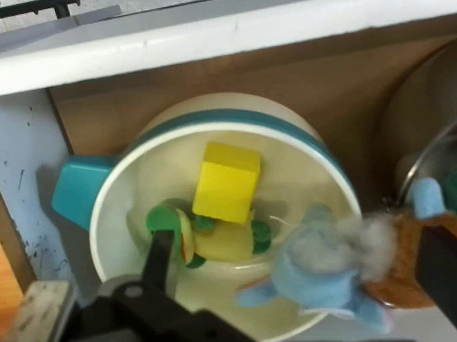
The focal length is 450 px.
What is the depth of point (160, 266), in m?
0.130
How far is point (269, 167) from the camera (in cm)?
23.0
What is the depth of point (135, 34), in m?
0.152
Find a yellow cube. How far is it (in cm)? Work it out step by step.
Pixel: (232, 163)
Edge pixels: (219, 218), (235, 146)
Apparent size = √((235 - 219)² + (218 - 146)²) = 74 px
Actual size ≈ 3.7 cm
Depth = focal length × actual size / apparent size = 450 × 3.7 / 74 = 22.5 cm
